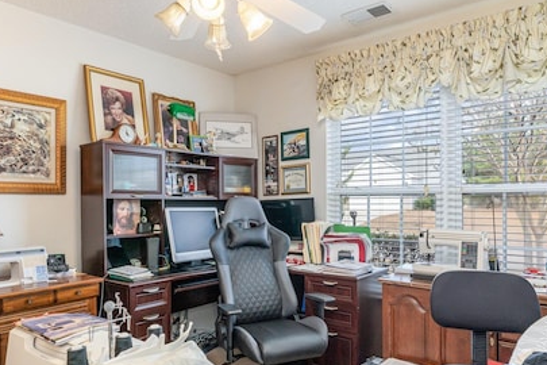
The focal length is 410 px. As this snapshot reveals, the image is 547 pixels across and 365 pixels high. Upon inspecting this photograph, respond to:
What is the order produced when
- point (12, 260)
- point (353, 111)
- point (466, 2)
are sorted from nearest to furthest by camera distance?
1. point (12, 260)
2. point (466, 2)
3. point (353, 111)

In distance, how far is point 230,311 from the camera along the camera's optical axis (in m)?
2.42

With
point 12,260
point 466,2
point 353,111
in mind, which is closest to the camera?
point 12,260

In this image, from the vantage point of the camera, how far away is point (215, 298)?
3.49 meters

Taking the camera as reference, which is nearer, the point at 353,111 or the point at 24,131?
the point at 24,131

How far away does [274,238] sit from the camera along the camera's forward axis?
9.53ft

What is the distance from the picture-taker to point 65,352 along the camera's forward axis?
1.14 m

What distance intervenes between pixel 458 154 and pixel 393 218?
67 centimetres

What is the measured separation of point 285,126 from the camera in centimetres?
389

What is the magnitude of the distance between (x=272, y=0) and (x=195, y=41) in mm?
1660

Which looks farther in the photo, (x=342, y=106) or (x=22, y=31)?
(x=342, y=106)

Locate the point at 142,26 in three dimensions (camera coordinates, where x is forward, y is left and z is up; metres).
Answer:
(3.09, 0.98, 1.15)

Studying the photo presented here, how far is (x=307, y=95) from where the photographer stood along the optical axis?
376 cm

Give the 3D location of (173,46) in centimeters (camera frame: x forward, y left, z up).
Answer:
(351, 85, 114)

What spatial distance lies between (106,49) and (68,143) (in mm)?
823

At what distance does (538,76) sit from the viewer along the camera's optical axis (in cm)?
262

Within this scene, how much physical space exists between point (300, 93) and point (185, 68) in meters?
1.09

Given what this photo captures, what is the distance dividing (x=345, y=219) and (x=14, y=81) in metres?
2.69

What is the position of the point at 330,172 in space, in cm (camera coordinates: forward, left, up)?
(362, -49, 8)

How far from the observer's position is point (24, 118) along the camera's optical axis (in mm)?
2779

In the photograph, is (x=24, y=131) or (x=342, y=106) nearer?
(x=24, y=131)

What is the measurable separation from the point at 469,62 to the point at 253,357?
93.7 inches

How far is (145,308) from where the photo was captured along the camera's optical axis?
274 centimetres
